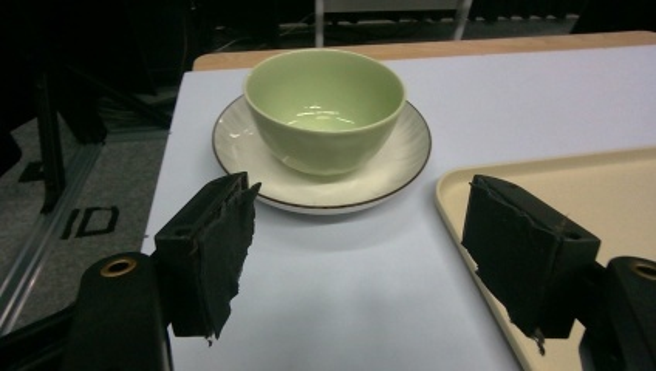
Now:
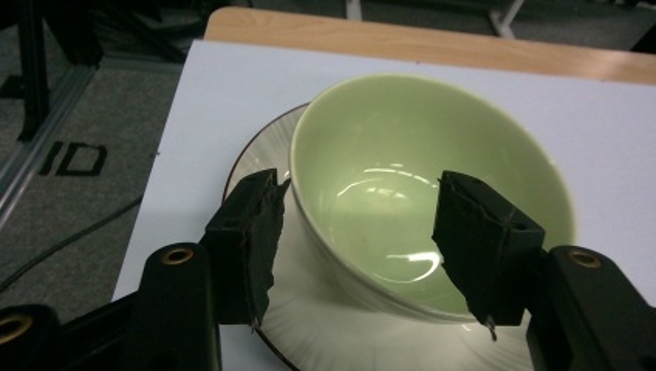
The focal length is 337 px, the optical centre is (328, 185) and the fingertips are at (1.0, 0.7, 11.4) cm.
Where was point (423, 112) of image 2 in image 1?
[334, 71]
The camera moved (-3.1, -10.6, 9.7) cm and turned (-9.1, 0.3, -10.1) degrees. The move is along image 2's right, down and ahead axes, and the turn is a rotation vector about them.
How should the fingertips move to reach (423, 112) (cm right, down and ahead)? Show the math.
Match in image 1: (334, 71)
Lens distortion: small
With the camera's turn undone = (334, 71) rotated by (9.1, -0.3, 10.1) degrees = (359, 11)
Parallax in y = 11 - 112 = -101 px
Pixels from centre = 11 - 185 = -174 px
Depth = (focal length * move down - pixels from centre * move ahead) / parallax = (337 * (-10.6) - (-174) * 9.7) / (-101) = (-3572.2 - (-1687.8)) / (-101) = -1884.4 / (-101) = 18.7 cm
Right of the camera = (x - centre x) * depth / focal length = (423 - 328) * 18.7 / 337 = 5.3 cm
Down from the camera = (y - centre y) * depth / focal length = (112 - 185) * 18.7 / 337 = -4.1 cm
From the fingertips = (right, down, depth) - fingertips = (5.3, -4.1, 18.7) - (1.0, 0.7, 11.4) = (4.3, -4.8, 7.3) cm
Would closing now pinch that exact spot? no
